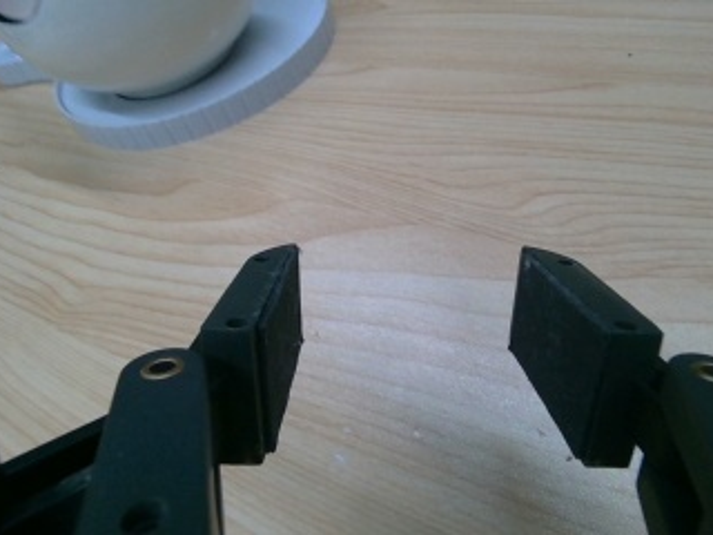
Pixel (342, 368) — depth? Estimated at 15.3 centimeters.
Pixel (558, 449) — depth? Estimated at 12.5 centimeters.
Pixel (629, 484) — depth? Estimated at 11.7 centimeters.
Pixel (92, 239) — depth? Estimated at 21.9 centimeters.
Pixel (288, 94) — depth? Estimated at 25.3 centimeters.
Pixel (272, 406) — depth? Estimated at 7.9 centimeters.
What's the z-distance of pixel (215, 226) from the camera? Around 20.6 centimeters.
